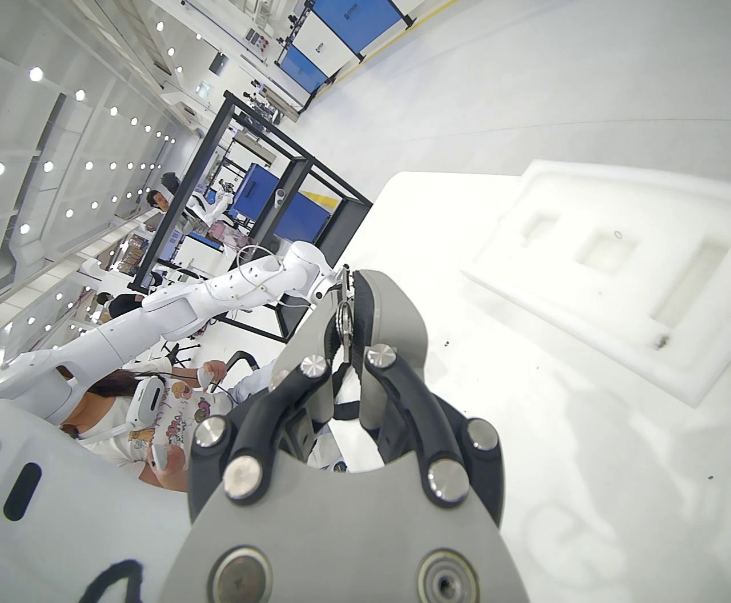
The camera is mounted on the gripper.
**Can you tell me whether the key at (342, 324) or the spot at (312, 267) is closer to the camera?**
Between the key at (342, 324) and the spot at (312, 267), the lens is nearest to the key at (342, 324).

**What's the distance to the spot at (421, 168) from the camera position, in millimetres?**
The spot at (421, 168) has a depth from the camera of 1655 millimetres.

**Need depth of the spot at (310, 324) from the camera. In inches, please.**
The spot at (310, 324) has a depth from the camera of 4.2 inches.

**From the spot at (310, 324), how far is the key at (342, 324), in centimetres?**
The straight-line distance between the spot at (310, 324) and the key at (342, 324) is 1.3 centimetres.

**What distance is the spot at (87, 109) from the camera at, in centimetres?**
From where the picture was taken, the spot at (87, 109) is about 353.7 centimetres away.

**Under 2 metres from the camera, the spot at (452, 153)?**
yes

